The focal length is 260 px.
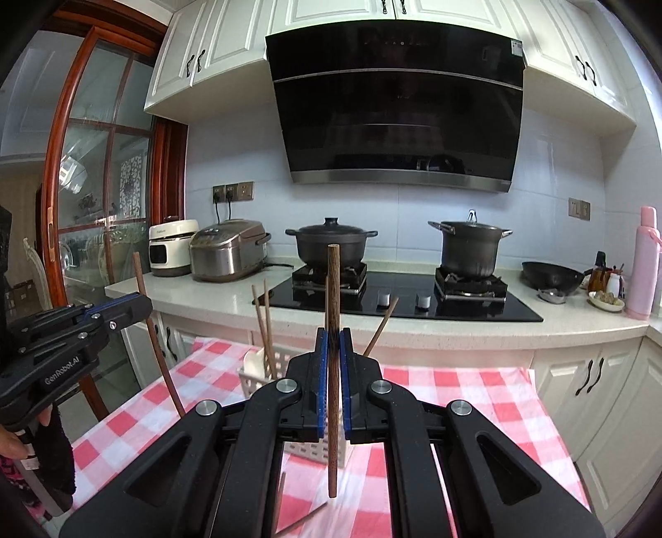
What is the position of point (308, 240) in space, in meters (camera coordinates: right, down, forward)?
(-0.073, -0.102, 0.770)

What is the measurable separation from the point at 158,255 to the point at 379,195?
3.247 ft

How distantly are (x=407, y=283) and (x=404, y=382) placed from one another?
0.427m

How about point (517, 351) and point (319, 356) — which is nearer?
point (319, 356)

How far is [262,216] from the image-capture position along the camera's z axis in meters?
1.179

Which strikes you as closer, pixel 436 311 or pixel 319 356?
pixel 319 356

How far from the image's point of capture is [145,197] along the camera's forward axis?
1132mm

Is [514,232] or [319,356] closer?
[319,356]

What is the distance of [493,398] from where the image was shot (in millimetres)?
390

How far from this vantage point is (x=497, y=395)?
1.299 feet

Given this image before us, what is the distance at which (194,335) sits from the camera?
692 millimetres

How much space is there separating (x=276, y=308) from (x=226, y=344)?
175 mm

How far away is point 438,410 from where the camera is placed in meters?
0.069

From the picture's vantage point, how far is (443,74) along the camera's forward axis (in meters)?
0.592

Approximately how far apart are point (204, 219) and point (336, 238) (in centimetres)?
91.2

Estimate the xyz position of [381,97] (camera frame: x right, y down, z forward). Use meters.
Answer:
(0.167, -0.601, 0.708)

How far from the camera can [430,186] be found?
0.977m

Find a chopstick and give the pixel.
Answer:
[332, 372]
